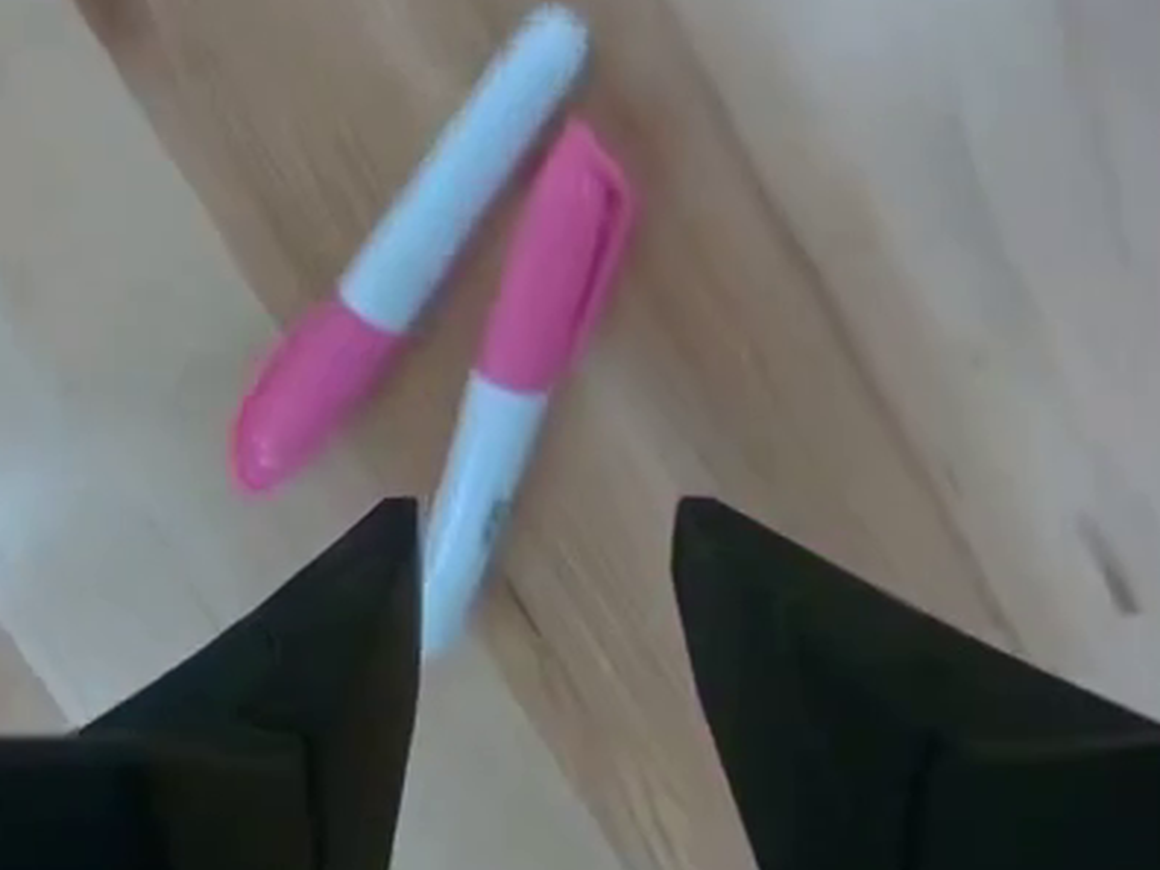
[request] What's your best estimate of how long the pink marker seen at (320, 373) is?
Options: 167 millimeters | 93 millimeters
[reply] 93 millimeters
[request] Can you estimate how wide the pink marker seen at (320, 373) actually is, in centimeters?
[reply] 1.3 centimeters.
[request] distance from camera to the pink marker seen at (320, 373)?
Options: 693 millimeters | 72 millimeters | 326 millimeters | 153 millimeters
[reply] 153 millimeters
